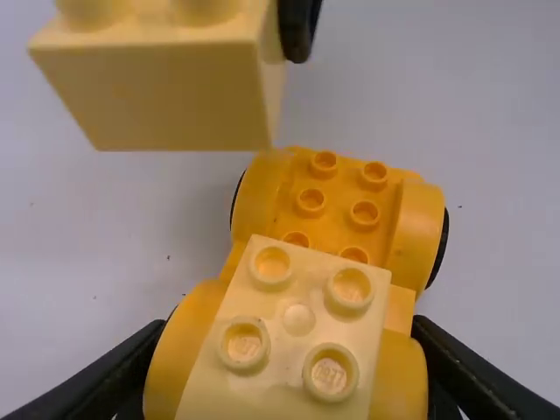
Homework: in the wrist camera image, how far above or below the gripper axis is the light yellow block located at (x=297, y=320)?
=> 2.5 centimetres up
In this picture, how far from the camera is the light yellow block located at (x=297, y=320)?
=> Around 6.7 centimetres
